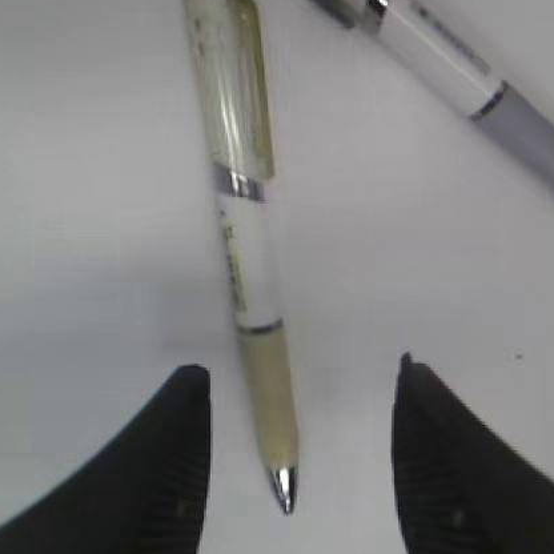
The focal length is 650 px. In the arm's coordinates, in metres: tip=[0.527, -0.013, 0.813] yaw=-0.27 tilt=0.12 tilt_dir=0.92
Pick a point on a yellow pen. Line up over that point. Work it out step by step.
Yellow pen: at (244, 241)
Where the gripper would land: (291, 312)
Offset right in the picture ~ -0.011 m
Offset up in the picture ~ 0.022 m
Picture right, in the arm's axes = (cos(yaw), sin(yaw)) = (cos(-0.27), sin(-0.27)) = (0.964, -0.267)
Picture up, in the arm's axes = (-sin(yaw), cos(yaw)) = (0.267, 0.964)
Move = offset right * picture right + offset up * picture up = -0.011 * (0.964, -0.267) + 0.022 * (0.267, 0.964) = (-0.005, 0.024) m
Target = tip + move = (0.527, -0.013) + (-0.005, 0.024) = (0.522, 0.011) m
Length of the move = sqrt((-0.005)**2 + 0.024**2) = 0.025 m
Lined up before the move (within 0.02 m)? 0.025 >= 0.02, so no
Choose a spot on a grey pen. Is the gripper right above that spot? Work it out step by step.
Grey pen: at (464, 75)
Where the gripper would land: (291, 312)
Offset right in the picture ~ 0.040 m
Offset up in the picture ~ 0.060 m
Picture right, in the arm's axes = (cos(yaw), sin(yaw)) = (cos(-0.27), sin(-0.27)) = (0.964, -0.267)
Picture up, in the arm's axes = (-sin(yaw), cos(yaw)) = (0.267, 0.964)
Move = offset right * picture right + offset up * picture up = 0.040 * (0.964, -0.267) + 0.060 * (0.267, 0.964) = (0.055, 0.047) m
Target = tip + move = (0.527, -0.013) + (0.055, 0.047) = (0.582, 0.034) m
Length of the move = sqrt(0.055**2 + 0.047**2) = 0.072 m
Lined up (within 0.02 m)? 0.072 >= 0.02, so no
